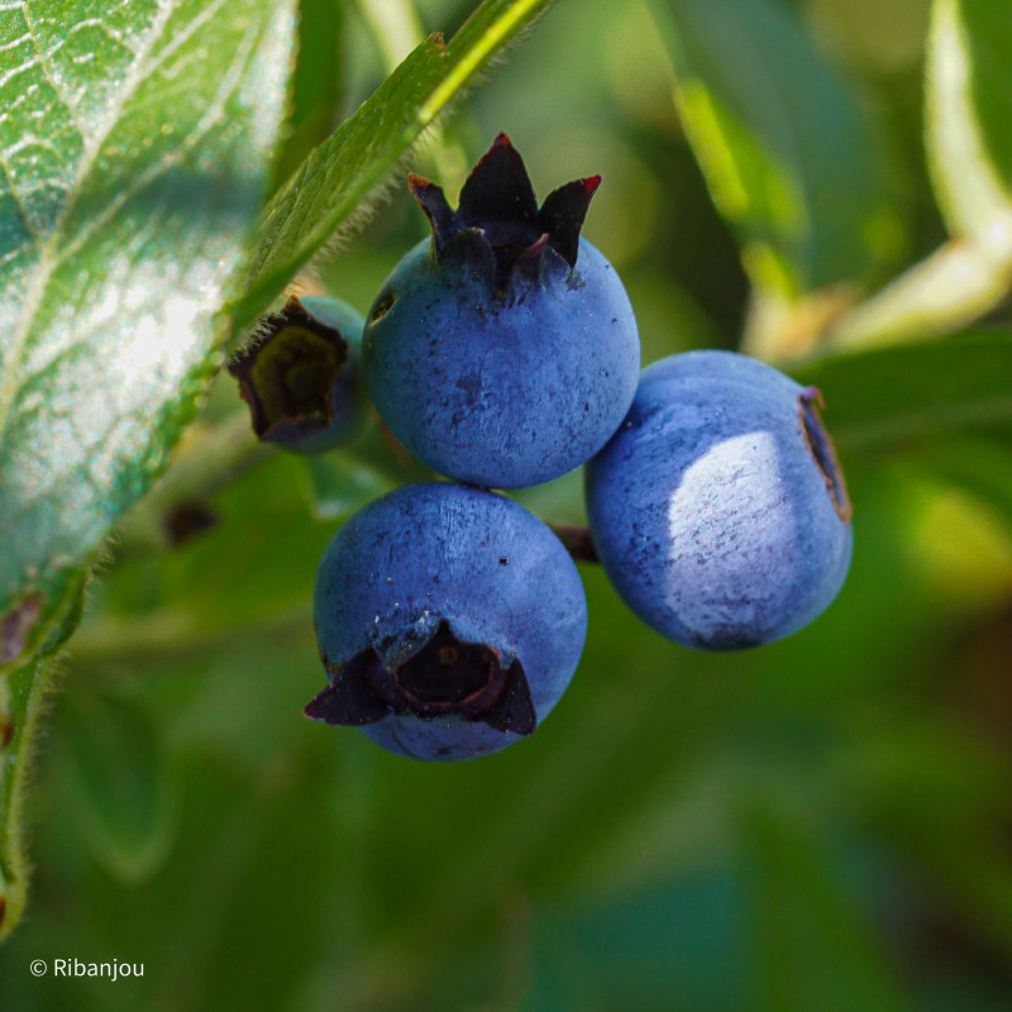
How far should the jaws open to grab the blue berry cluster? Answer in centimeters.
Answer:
2.3
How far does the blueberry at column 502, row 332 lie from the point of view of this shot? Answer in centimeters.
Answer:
6.5
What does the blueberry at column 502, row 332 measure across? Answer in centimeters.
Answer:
1.1
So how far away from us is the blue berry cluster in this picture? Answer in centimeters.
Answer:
6.6
